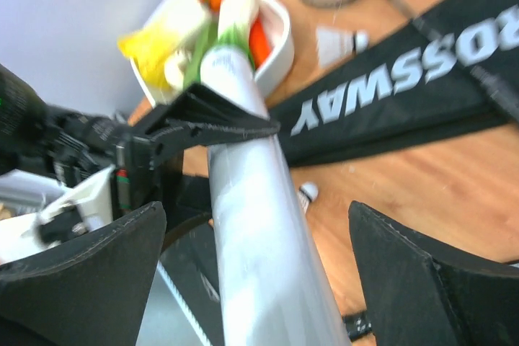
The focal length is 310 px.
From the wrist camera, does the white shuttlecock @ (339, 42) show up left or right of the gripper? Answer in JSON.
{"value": "right"}
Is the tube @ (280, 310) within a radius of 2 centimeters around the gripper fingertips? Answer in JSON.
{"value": false}
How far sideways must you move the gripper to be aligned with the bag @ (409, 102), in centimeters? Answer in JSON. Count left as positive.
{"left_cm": -20.8}
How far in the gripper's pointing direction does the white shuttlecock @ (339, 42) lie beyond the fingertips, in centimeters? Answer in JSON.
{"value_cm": 36.4}
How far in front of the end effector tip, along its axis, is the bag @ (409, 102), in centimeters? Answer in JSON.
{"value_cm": 25.0}
